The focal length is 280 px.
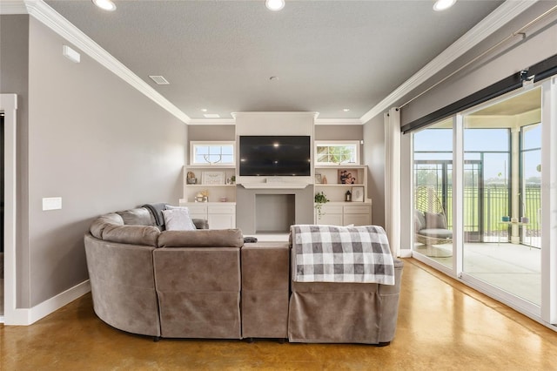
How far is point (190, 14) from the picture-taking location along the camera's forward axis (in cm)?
268

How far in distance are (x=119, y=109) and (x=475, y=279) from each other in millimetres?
4994

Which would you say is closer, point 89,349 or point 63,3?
point 89,349

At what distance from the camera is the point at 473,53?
10.2 feet

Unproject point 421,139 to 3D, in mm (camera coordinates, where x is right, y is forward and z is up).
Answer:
(2294, 4516, 732)

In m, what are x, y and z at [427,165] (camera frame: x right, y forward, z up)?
(2.31, 4.36, 0.30)

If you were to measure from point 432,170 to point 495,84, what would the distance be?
64.2 inches

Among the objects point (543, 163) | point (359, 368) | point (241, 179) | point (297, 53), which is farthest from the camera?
point (241, 179)

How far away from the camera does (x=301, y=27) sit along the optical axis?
2889 mm

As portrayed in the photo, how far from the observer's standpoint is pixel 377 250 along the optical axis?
206 centimetres

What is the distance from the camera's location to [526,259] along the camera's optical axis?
9.03 ft

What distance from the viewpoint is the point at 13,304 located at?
245 cm

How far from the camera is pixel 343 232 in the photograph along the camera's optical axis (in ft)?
6.97

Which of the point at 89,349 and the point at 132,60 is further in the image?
the point at 132,60

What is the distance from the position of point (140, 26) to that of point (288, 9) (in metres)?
1.53

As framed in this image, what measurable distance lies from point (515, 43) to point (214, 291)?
3.38 meters

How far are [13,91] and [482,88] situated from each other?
454 centimetres

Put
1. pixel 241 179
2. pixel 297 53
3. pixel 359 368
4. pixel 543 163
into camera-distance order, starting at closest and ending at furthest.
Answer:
pixel 359 368
pixel 543 163
pixel 297 53
pixel 241 179

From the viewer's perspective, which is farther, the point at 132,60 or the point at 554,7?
the point at 132,60

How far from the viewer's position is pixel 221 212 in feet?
20.7

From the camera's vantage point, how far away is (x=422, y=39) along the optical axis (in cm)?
313

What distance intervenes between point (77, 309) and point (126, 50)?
290 cm

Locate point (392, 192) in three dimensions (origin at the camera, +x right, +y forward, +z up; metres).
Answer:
(1.94, 4.77, -0.13)
